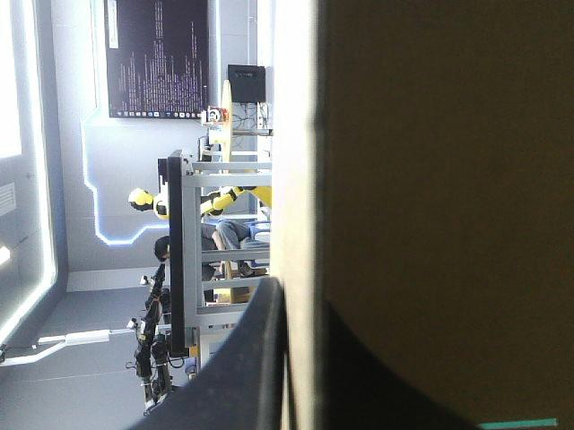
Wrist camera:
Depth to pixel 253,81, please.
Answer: 5.52 m
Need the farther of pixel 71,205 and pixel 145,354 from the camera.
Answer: pixel 71,205
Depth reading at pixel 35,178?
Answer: 4.84 m
